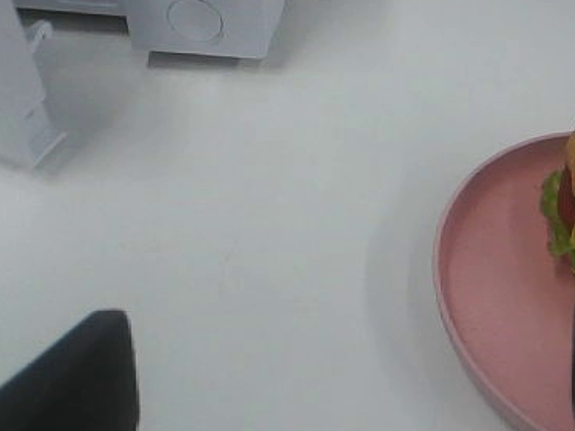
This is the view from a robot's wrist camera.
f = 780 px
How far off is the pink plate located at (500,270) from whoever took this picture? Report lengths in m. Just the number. 0.422
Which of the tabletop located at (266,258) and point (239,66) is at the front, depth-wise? tabletop located at (266,258)
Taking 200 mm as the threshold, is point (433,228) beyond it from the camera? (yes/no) Yes
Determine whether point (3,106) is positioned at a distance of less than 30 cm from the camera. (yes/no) No
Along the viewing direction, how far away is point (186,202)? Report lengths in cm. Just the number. 46.8
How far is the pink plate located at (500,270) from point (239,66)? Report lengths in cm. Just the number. 23.6
